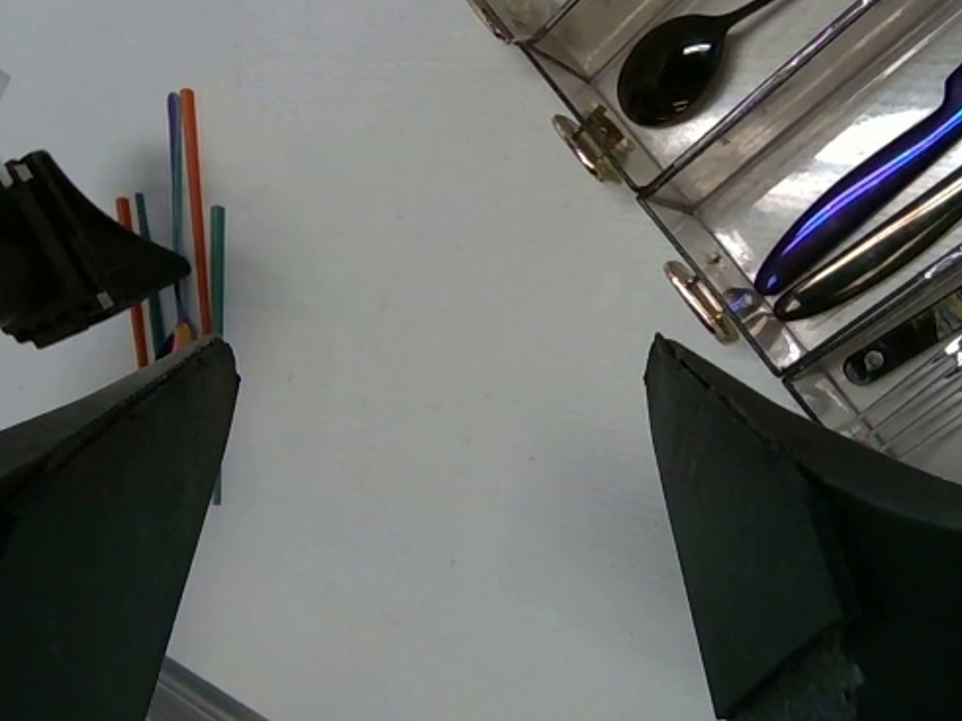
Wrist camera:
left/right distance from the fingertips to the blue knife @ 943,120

right 0.179 m

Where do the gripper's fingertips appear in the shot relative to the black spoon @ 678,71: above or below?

below

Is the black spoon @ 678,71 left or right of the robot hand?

right

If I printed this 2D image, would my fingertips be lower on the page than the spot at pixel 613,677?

no

